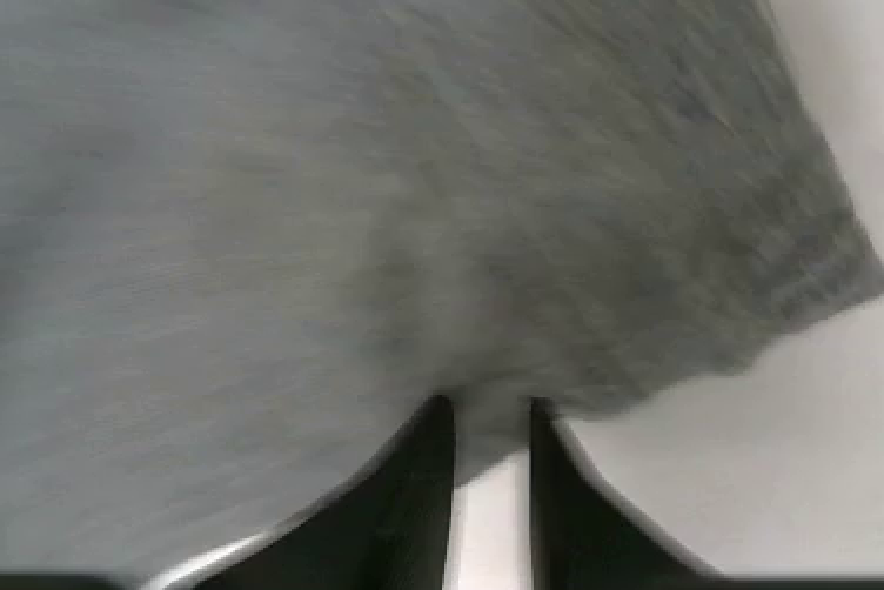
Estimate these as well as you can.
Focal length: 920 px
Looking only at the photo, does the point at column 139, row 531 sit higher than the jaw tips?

No.

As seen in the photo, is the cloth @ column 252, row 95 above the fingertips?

Yes.

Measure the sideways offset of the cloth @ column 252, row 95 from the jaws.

Just about 47 mm to the left.

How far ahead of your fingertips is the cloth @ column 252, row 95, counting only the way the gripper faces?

I'd say 63 mm.

